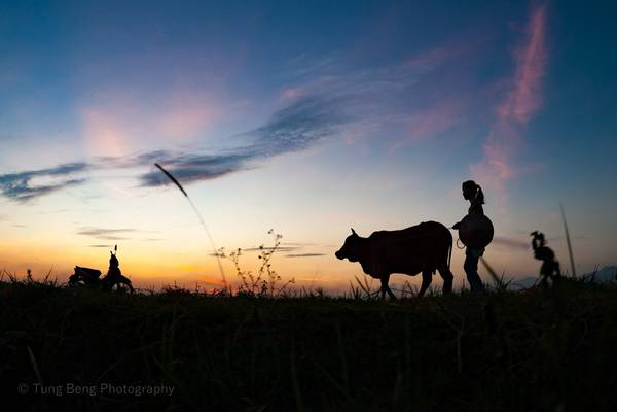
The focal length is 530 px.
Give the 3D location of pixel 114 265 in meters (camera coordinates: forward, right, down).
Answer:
(10.38, -3.79, 1.16)

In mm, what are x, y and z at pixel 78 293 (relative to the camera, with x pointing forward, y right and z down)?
(5883, -2545, 962)

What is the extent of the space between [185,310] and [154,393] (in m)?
1.11

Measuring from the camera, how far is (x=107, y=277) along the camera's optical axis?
10070 millimetres

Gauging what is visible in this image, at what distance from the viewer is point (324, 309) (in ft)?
14.5

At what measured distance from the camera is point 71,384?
3723 millimetres

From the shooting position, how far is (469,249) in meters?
10.4

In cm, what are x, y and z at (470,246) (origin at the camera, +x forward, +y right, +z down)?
(1037, 316, 79)

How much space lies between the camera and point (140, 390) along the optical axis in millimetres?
3539

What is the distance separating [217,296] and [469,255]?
584 cm

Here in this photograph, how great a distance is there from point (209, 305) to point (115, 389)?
4.14ft

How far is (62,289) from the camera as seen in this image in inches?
236

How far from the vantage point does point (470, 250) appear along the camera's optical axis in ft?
34.1

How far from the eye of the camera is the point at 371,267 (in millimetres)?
12898

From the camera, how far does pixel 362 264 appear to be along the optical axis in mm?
13250
